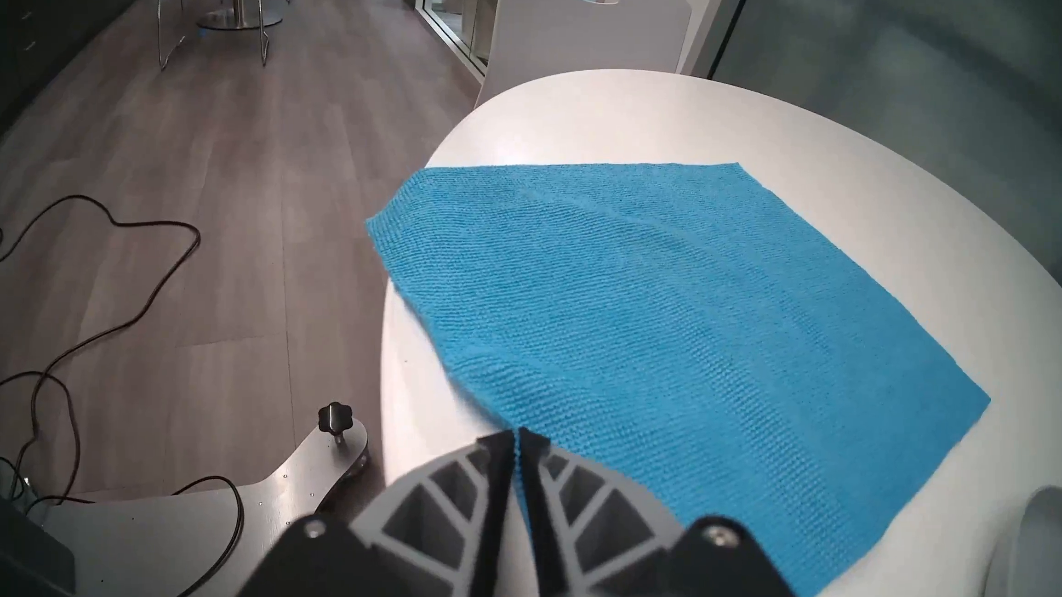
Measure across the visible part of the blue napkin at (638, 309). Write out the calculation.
Physical size: about 24.2 cm
Edge pixels: (470, 168), (891, 520)
Apparent size = sqrt((891 - 470)^2 + (520 - 168)^2) = 549 px
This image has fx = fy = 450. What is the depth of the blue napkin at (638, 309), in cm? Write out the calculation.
Distance = focal length * physical size / apparent size = 450 * 24.2 / 549 = 19.8 cm
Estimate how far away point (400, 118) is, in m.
2.010
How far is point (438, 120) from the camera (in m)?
2.074
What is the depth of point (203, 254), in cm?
117.6
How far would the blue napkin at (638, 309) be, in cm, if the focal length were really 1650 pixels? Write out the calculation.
Distance = focal length * physical size / apparent size = 1650 * 24.2 / 549 = 72.7 cm
